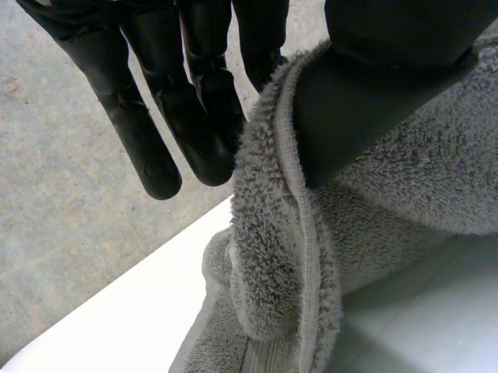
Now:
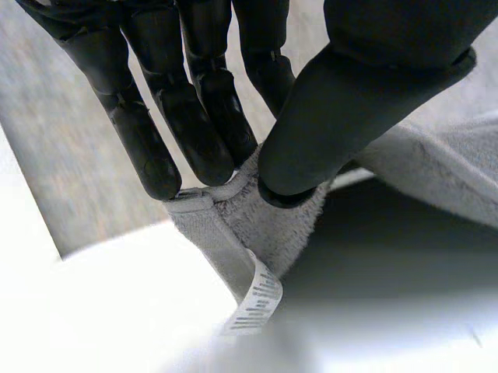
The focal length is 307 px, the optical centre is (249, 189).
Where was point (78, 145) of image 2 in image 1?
out of view
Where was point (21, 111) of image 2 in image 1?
out of view
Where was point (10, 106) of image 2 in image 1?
out of view
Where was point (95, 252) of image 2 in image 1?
[34, 348]
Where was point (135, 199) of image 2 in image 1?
[63, 279]
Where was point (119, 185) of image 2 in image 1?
[41, 271]
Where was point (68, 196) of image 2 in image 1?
out of view
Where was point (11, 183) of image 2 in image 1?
out of view
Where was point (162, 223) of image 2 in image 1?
[99, 293]
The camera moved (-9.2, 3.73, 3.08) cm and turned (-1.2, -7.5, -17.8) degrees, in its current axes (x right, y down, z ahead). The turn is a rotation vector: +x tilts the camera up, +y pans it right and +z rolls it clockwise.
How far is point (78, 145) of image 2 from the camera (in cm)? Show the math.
Same point in image 1: out of view, so can't triangulate
Depth by eye ≈ 58.1 cm
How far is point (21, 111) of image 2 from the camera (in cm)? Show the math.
Same point in image 1: out of view, so can't triangulate
Depth by eye ≈ 55.5 cm
